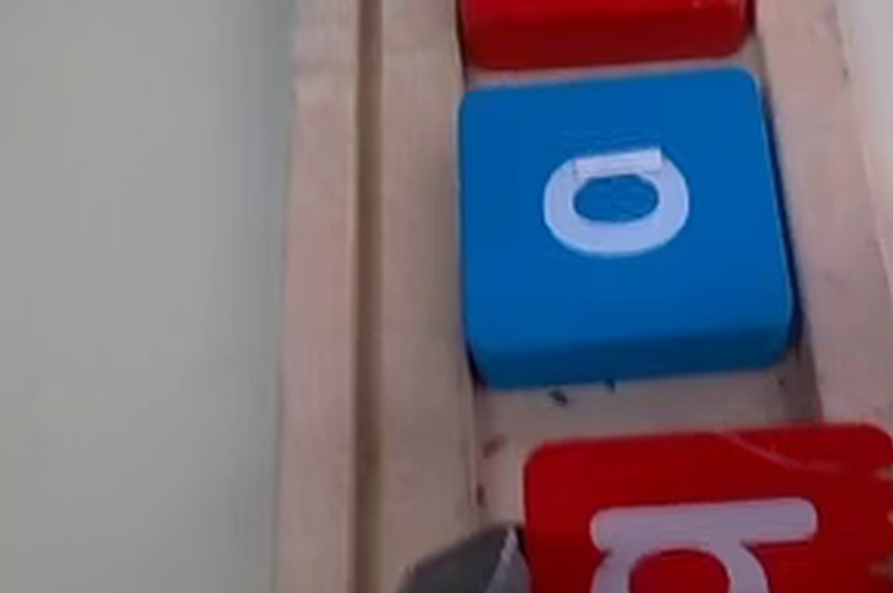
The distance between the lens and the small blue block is twelve centimetres.
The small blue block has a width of three centimetres.
